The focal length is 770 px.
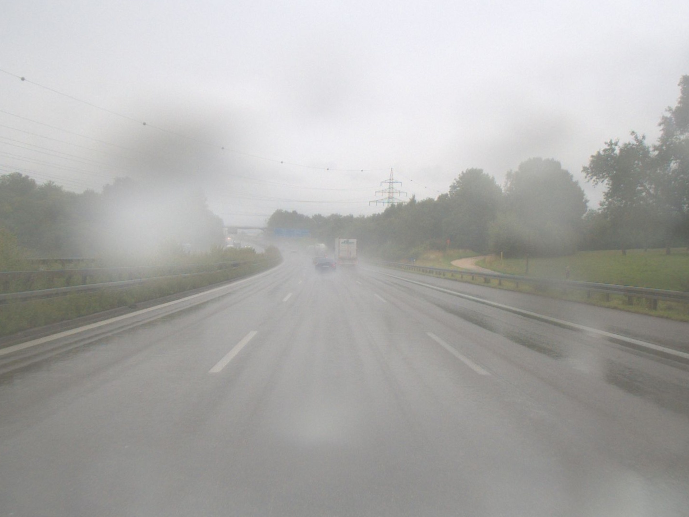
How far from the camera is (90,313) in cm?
1967

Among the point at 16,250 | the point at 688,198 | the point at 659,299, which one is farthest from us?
the point at 688,198

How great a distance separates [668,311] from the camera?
22474 millimetres

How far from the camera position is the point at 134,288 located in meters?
24.9

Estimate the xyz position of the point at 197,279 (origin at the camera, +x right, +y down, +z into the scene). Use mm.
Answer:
(-6850, 936, 36272)

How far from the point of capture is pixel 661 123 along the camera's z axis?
56.7 meters

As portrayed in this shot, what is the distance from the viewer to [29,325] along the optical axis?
1556 centimetres

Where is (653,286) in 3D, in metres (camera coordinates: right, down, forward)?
(9.92, 0.85, 24.75)

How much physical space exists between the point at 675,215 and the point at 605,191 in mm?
7261

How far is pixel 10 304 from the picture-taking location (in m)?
15.3

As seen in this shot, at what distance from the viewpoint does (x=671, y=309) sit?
24.2 m

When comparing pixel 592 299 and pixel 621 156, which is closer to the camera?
pixel 592 299

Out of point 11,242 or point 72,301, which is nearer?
point 72,301

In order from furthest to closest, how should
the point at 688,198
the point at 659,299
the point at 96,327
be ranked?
1. the point at 688,198
2. the point at 659,299
3. the point at 96,327

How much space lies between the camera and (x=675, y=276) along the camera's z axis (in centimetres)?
2203

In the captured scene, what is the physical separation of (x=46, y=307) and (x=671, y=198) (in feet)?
180

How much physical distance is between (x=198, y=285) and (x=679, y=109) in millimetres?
37609

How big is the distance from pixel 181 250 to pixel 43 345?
30.8 meters

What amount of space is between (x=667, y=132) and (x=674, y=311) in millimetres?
38051

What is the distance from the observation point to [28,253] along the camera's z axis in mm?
19150

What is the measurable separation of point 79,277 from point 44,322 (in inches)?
152

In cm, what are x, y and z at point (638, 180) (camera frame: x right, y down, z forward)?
(2323, -590, 6092)

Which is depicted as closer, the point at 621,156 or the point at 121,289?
the point at 121,289
